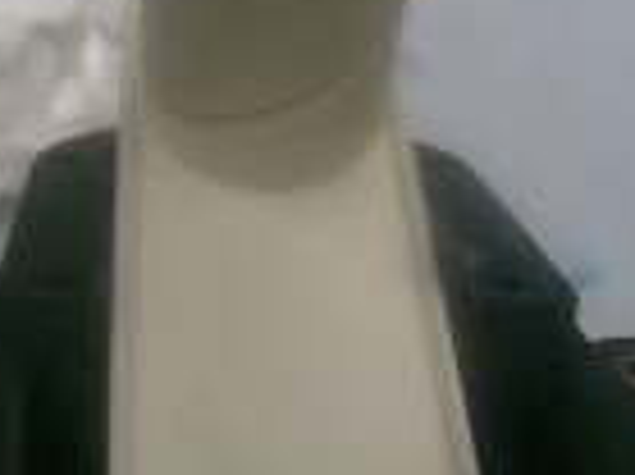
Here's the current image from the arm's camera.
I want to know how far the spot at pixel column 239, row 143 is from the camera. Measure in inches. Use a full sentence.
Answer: The spot at pixel column 239, row 143 lies at roughly 3.7 in from the camera.
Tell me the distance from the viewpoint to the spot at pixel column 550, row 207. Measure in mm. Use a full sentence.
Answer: The spot at pixel column 550, row 207 lies at roughly 231 mm from the camera.
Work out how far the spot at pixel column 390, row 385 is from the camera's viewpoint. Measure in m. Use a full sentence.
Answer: The camera sees the spot at pixel column 390, row 385 at a depth of 0.080 m.
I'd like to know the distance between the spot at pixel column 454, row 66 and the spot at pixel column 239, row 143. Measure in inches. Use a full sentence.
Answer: Measured point to point, the spot at pixel column 454, row 66 and the spot at pixel column 239, row 143 are 6.7 in apart.
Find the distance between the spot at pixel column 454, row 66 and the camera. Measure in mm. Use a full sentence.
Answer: The z-distance from the camera to the spot at pixel column 454, row 66 is 254 mm.
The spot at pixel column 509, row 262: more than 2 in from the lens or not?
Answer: yes
